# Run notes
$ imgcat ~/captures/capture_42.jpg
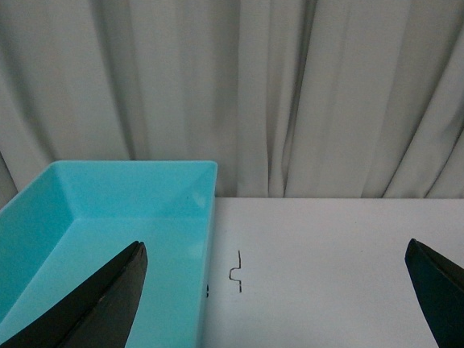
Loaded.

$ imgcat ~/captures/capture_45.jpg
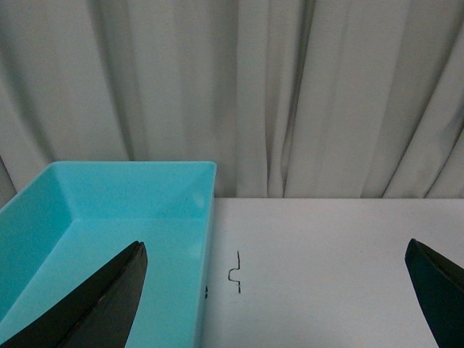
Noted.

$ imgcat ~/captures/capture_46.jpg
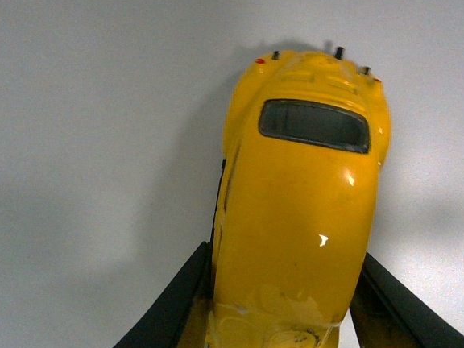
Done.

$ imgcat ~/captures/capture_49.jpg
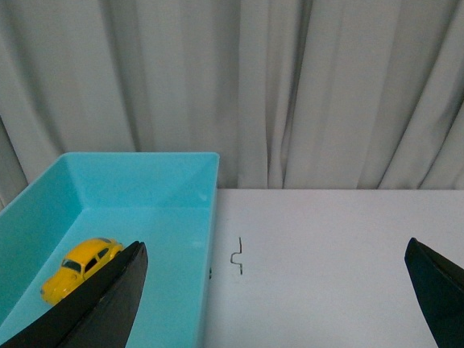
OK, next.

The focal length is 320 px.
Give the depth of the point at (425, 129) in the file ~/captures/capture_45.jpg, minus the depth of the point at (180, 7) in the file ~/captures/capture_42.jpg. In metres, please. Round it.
0.07 m
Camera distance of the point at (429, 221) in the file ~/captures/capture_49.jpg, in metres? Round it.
about 0.50 m
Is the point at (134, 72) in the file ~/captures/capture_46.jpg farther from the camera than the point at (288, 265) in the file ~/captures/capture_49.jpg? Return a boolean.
false
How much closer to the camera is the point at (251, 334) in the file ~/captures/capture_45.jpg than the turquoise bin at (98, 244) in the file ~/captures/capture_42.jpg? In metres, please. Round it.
0.12 m
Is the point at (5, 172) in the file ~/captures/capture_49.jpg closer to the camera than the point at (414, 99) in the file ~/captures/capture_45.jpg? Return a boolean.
false
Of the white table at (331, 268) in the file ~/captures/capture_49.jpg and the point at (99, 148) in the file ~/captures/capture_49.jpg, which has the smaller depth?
the white table at (331, 268) in the file ~/captures/capture_49.jpg
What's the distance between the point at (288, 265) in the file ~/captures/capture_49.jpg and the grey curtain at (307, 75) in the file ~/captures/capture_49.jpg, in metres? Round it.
about 0.26 m
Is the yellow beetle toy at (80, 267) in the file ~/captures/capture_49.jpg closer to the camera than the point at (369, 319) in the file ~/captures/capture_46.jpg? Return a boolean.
false
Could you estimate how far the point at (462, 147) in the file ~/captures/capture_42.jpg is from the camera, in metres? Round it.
about 0.49 m
